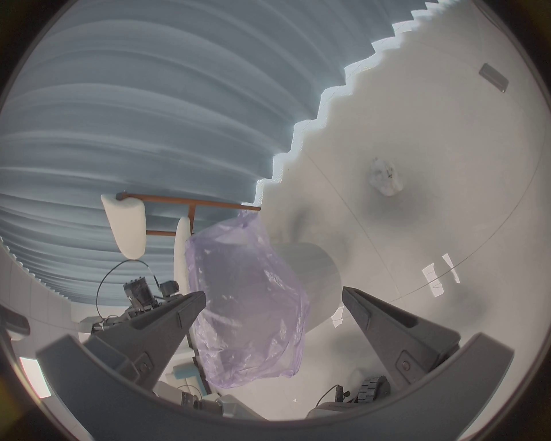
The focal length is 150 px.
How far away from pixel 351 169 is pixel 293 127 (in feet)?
1.246

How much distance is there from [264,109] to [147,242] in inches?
44.04

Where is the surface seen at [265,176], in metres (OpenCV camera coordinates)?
(-0.044, -0.232, 0.758)

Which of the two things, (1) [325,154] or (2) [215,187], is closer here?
(1) [325,154]

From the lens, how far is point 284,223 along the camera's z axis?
72.4 centimetres

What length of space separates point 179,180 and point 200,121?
11.53 inches

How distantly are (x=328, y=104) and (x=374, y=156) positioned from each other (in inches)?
14.62

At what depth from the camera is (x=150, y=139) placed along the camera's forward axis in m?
0.403

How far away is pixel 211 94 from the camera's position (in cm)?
39.8

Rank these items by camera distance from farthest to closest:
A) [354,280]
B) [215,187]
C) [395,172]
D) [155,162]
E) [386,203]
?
1. [215,187]
2. [155,162]
3. [354,280]
4. [386,203]
5. [395,172]

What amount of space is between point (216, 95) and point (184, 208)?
23.81 inches

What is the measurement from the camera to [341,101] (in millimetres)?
507

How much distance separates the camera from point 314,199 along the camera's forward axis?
0.600 meters

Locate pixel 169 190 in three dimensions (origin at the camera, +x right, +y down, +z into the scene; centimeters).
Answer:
(-49.4, -14.4, 59.9)

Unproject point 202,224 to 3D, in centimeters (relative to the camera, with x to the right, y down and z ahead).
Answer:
(-46.2, 2.4, 89.6)

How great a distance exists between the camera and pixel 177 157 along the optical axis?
583 mm

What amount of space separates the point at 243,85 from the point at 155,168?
518mm

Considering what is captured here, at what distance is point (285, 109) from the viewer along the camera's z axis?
55.6cm

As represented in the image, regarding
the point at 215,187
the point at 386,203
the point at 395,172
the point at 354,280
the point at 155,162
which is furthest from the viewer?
the point at 215,187

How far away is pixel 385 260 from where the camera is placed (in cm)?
37.3

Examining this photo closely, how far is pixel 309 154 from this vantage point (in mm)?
636

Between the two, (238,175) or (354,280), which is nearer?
(354,280)
